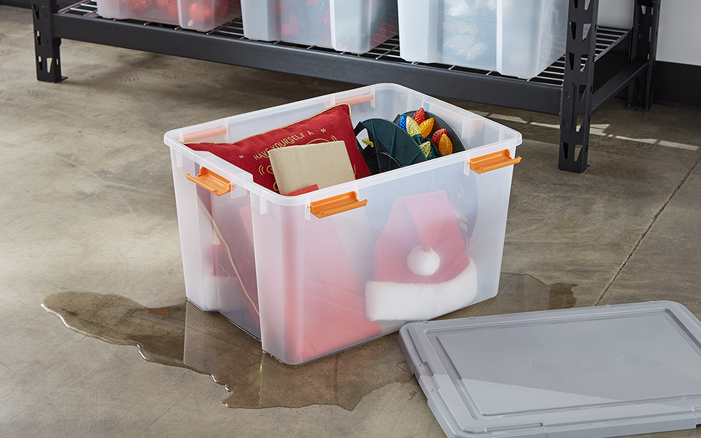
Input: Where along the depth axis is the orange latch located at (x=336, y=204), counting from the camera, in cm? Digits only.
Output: 203.8
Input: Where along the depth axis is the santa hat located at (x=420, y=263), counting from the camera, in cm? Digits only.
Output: 219.5
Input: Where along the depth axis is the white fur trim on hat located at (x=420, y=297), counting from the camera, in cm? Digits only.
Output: 223.3
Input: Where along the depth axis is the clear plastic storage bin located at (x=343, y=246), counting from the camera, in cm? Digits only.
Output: 209.5
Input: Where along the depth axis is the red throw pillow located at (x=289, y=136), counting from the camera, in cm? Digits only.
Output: 225.8
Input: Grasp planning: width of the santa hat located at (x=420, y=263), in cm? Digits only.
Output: 24.6
